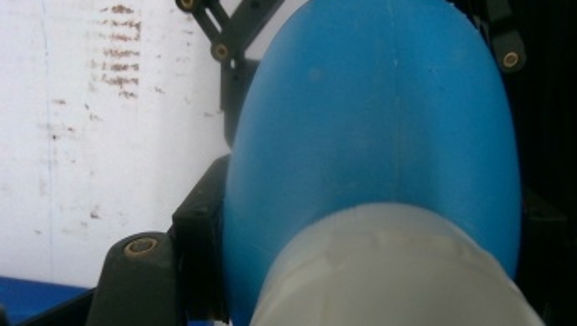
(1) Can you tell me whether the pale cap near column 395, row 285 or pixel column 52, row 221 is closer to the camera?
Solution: The pale cap near column 395, row 285
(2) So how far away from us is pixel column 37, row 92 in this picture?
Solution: 31.8 centimeters
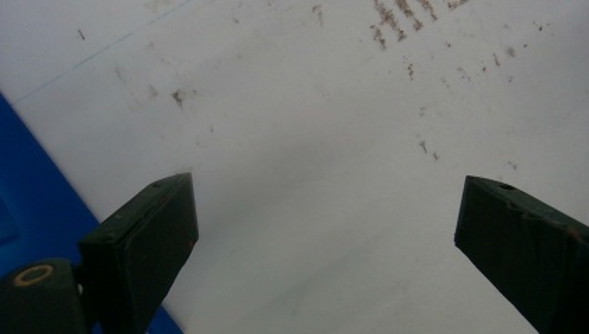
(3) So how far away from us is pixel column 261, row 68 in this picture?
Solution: 16.8 centimeters
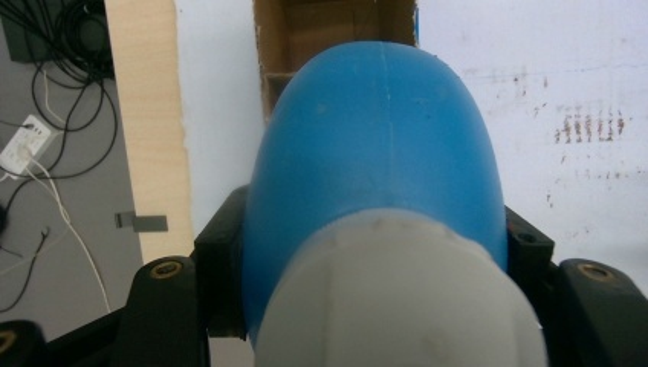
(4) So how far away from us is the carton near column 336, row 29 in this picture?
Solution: 34.8 centimeters
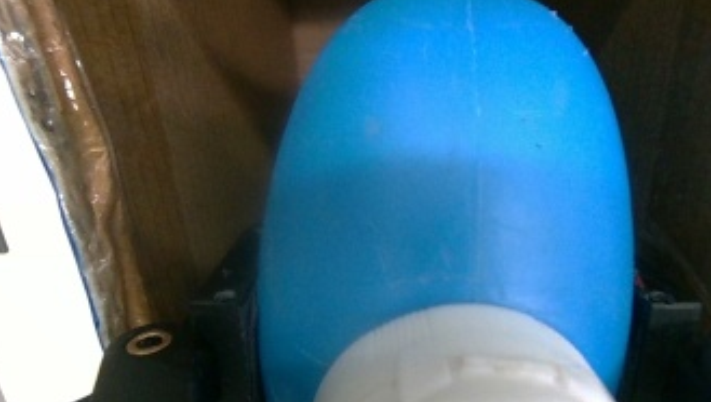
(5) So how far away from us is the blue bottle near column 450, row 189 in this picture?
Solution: 6.5 centimeters
